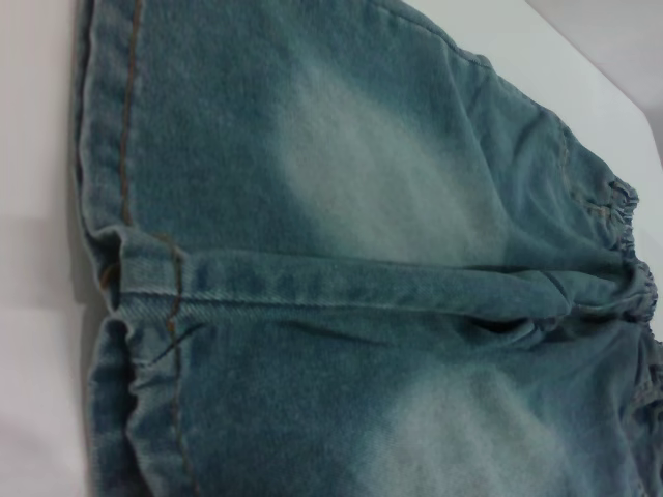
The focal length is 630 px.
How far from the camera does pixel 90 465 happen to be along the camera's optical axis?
165 millimetres

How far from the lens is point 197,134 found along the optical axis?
220mm

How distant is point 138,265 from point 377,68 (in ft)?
0.668

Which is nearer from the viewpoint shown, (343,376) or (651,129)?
(343,376)

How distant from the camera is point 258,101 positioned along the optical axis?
249 millimetres

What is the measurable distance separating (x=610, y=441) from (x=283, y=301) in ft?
1.042

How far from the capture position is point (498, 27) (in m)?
0.492

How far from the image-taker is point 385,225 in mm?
295

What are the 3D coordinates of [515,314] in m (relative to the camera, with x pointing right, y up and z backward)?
(0.089, -0.030, -0.296)

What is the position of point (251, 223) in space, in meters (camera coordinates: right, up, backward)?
(-0.027, 0.010, -0.229)

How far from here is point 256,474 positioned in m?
0.197

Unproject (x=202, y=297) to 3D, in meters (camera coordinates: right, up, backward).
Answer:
(-0.033, -0.013, -0.173)

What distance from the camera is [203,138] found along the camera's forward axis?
0.222m

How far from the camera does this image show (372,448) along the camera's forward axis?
0.787 ft

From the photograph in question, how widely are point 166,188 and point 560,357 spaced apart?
0.256 m

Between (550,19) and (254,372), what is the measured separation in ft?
1.702

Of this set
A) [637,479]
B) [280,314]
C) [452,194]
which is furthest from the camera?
[637,479]

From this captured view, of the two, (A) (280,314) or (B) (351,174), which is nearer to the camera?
(A) (280,314)

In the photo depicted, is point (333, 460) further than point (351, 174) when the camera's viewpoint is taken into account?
No

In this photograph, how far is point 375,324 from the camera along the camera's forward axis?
23.6 cm

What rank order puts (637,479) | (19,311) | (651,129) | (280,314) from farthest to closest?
(651,129) > (637,479) > (280,314) > (19,311)

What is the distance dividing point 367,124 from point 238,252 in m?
0.140
